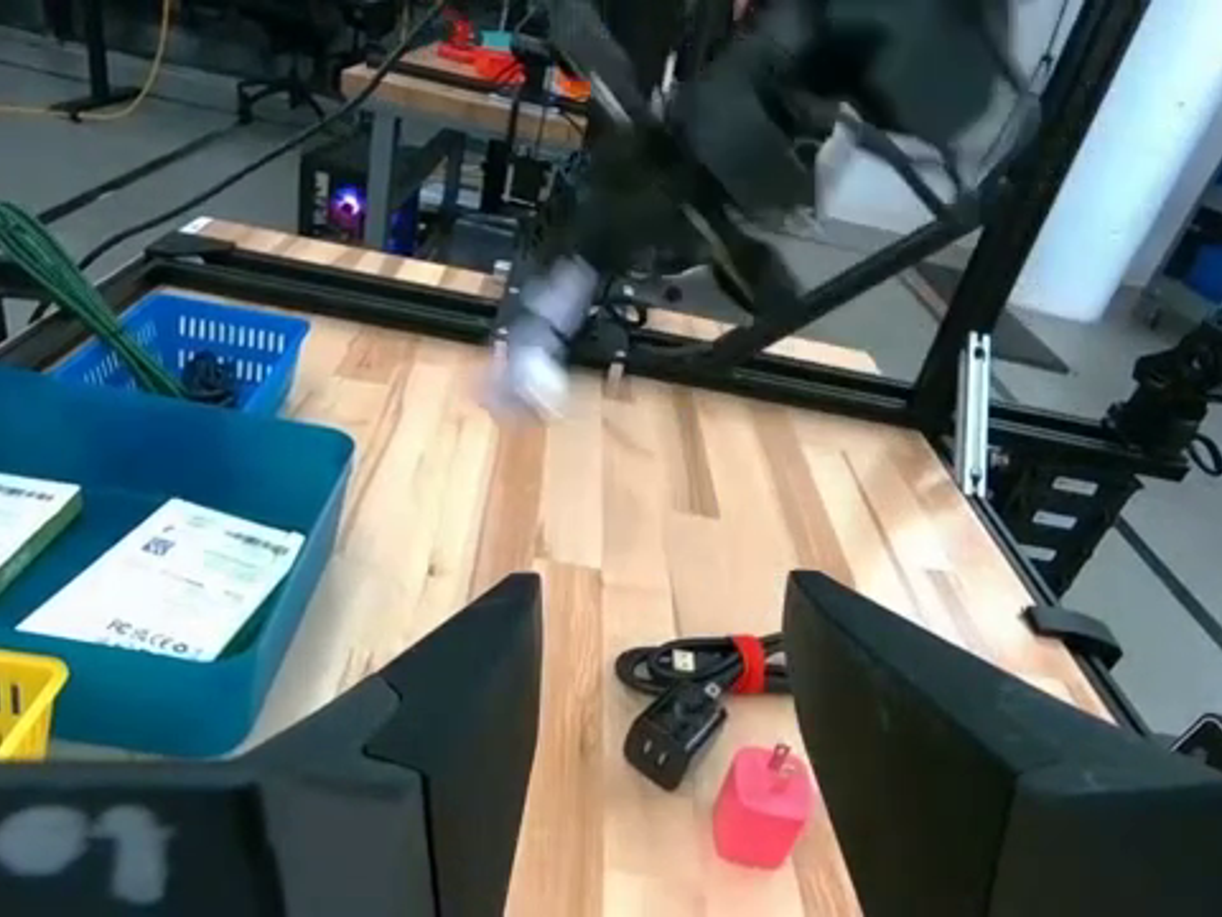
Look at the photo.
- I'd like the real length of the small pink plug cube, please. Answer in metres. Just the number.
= 0.058
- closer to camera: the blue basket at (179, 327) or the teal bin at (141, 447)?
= teal bin
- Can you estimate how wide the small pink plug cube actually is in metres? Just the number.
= 0.037
